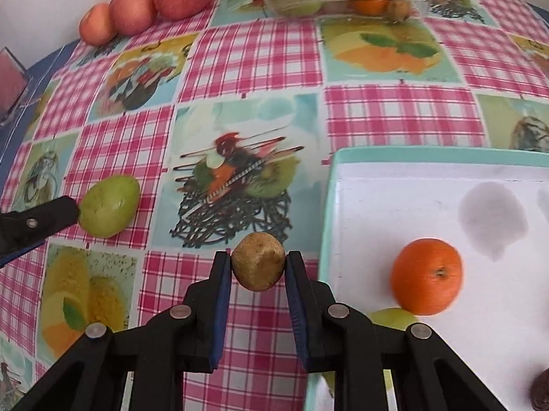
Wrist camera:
Question: As a shutter curtain closes across the frame starting from the left, which is hidden last, the pale green fruit seen at (400,319) or the small brown fruit seen at (259,256)?
[A] the pale green fruit [B] the small brown fruit
Answer: A

Question: From the camera's view, is the claim 'the pale green fruit seen at (400,319) is not right of the small brown fruit seen at (259,256)' mistaken?
[A] yes [B] no
Answer: A

Question: Someone sees this photo directly on a screen. Which half, right or left, should they look at to find the part of the white tray seen at (390,197)?
[A] right [B] left
Answer: A

Question: In a horizontally flipped print of this photo, which half, left or right, should you tell a friend to check for the part of the white tray seen at (390,197)?
[A] right [B] left
Answer: B

